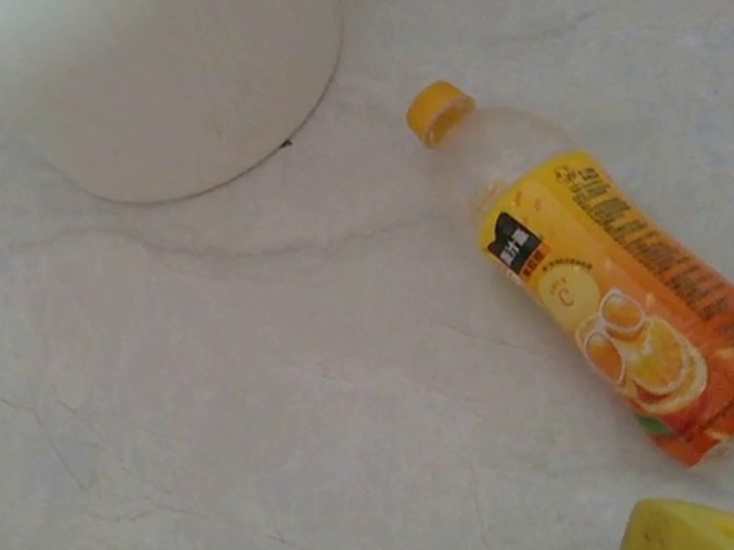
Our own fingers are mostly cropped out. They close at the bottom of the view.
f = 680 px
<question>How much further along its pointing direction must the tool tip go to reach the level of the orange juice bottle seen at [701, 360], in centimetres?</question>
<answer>13.2 centimetres</answer>
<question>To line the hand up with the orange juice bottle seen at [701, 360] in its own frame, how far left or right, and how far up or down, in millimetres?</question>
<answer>Right 148 millimetres and down 57 millimetres</answer>
